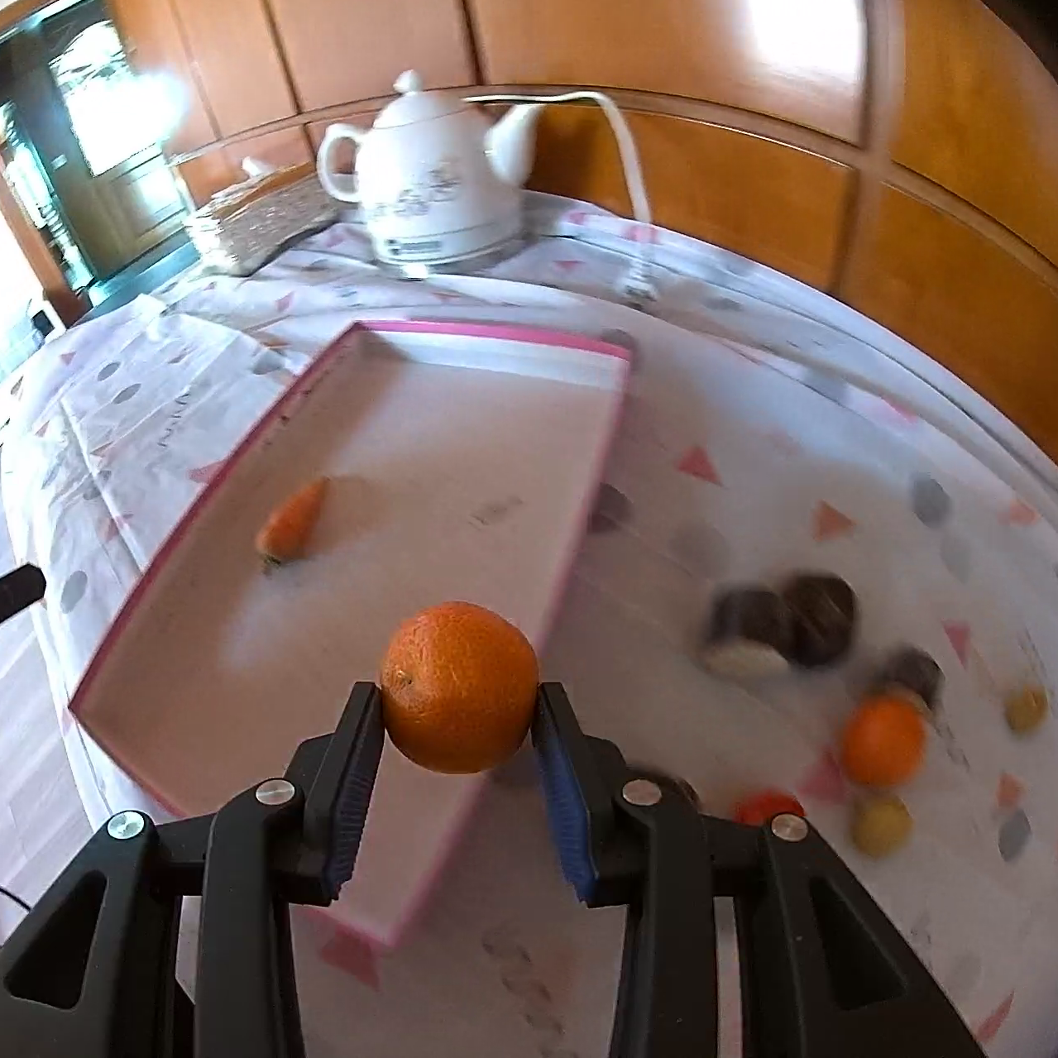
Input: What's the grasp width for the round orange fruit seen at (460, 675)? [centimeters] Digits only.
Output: 3.4
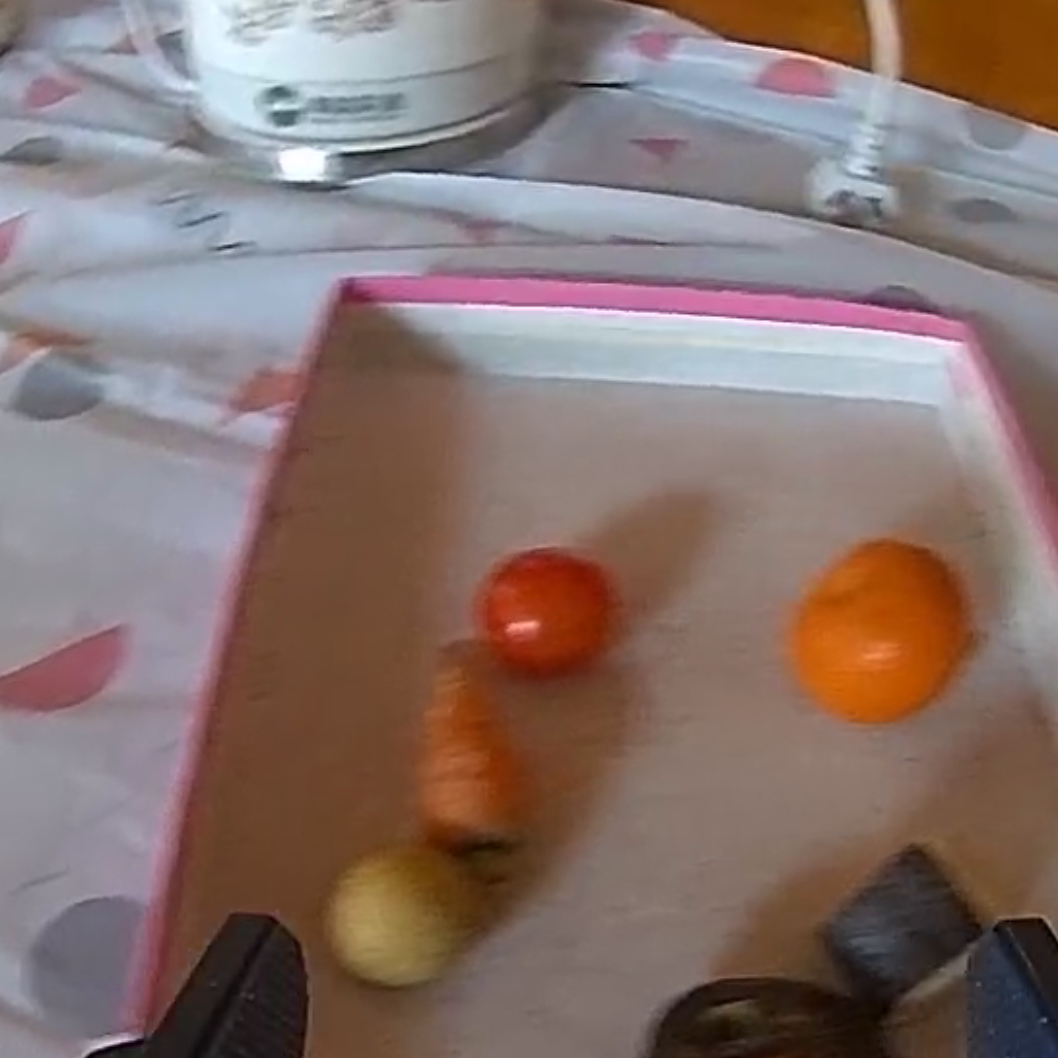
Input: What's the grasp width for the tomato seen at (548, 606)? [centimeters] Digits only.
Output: 3.0
